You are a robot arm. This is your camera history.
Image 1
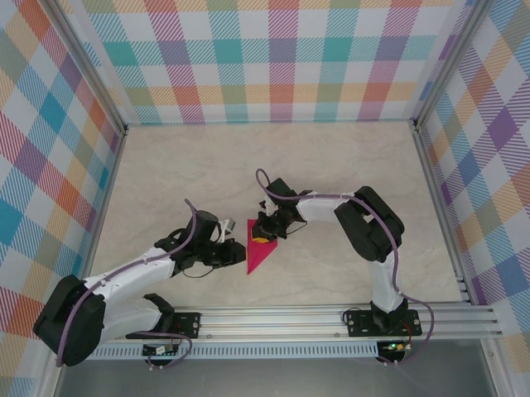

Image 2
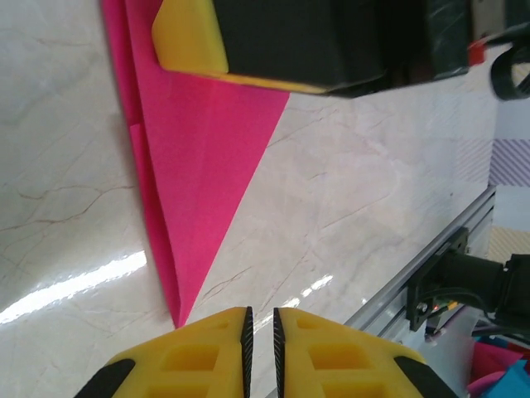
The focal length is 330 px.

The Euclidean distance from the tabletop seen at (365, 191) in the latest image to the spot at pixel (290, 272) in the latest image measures 9.9 cm.
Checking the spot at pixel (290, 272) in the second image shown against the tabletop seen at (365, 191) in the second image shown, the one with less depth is the spot at pixel (290, 272) in the second image shown.
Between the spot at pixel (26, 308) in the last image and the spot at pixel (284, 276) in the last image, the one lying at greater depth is the spot at pixel (284, 276) in the last image.
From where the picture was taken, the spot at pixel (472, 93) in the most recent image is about 43.1 cm away.
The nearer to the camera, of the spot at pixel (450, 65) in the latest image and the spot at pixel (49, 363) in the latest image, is the spot at pixel (450, 65) in the latest image.
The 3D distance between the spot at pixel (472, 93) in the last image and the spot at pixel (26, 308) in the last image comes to 51.9 cm.
